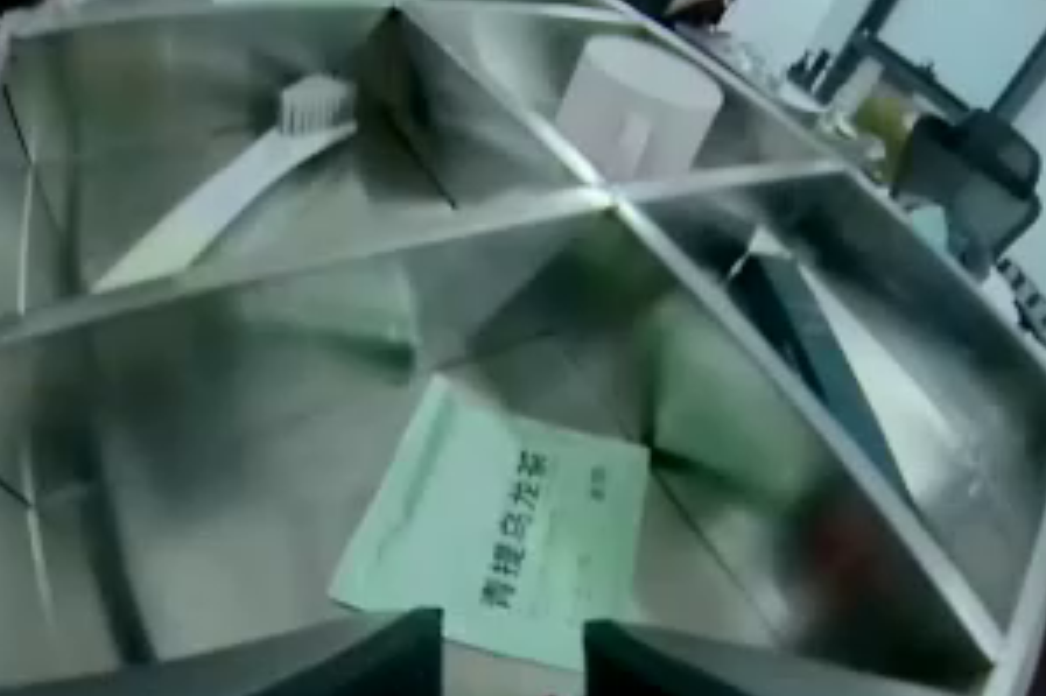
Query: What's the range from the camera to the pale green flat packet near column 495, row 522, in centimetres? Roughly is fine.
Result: 17
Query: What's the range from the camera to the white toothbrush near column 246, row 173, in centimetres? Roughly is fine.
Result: 23
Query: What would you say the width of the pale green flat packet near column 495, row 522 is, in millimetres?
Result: 89
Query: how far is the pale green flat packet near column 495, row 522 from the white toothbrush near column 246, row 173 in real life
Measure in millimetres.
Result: 195
